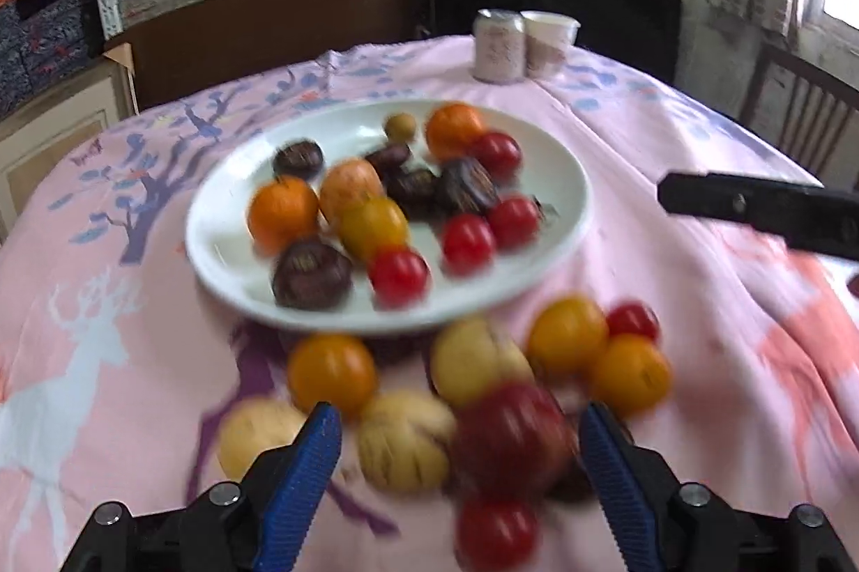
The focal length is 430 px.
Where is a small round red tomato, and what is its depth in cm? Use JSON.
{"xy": [397, 272], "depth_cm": 19.9}
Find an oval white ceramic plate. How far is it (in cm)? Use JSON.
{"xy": [219, 247], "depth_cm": 23.0}
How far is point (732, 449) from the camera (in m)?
0.157
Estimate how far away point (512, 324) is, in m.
0.216
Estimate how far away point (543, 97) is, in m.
0.449
